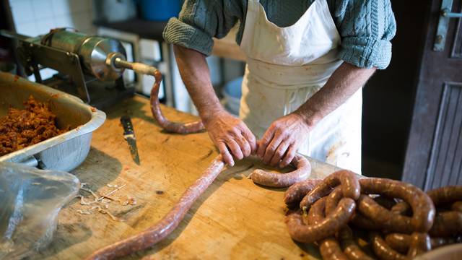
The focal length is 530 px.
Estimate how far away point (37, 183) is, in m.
1.001
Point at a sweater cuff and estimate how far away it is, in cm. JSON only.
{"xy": [366, 52], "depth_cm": 116.1}
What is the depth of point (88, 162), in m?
1.240
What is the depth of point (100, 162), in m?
1.238
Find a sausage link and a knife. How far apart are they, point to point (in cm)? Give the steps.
Sausage link: at (406, 195), depth ≈ 94.1 cm
Knife: at (130, 137), depth ≈ 133.3 cm
Difference across the image ≈ 56.9 cm
Depth difference = 133.3 - 94.1 = 39.2 cm
Total distance = sqrt(difference across the image^2 + depth difference^2) = sqrt(56.9^2 + 39.2^2) = 69.1 cm
